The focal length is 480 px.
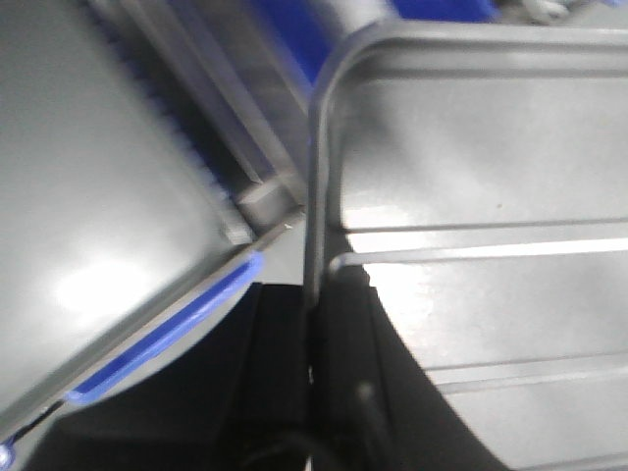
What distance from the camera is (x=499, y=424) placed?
1.008ft

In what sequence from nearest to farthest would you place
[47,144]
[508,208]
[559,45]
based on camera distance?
[559,45], [508,208], [47,144]

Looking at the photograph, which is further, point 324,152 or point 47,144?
point 47,144

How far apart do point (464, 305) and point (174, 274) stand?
18.9cm

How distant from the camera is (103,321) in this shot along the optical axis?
0.291 m

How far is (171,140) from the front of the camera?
29.5 cm

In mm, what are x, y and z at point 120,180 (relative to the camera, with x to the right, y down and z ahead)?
(-109, -20, 288)

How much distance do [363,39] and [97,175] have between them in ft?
0.746

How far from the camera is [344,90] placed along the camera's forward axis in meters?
0.115

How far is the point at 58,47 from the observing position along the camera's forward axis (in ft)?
0.921

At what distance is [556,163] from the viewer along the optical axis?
14.3 cm

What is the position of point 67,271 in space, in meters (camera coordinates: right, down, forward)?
(-0.139, 0.034, 0.286)

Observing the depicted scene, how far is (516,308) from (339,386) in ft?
0.379

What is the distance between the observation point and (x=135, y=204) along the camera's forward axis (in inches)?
11.48

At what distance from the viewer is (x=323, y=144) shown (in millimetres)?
111

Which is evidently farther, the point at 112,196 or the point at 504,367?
the point at 112,196

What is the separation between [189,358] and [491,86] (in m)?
0.099

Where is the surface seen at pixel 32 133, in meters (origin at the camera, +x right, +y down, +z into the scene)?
(-0.155, -0.046, 0.280)

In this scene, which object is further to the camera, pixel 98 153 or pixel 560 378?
pixel 98 153

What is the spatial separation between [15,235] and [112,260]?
5.4cm

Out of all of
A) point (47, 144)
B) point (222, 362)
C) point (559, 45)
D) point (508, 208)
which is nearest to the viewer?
point (222, 362)

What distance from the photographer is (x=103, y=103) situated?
0.287m

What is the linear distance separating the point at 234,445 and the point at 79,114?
0.266 m
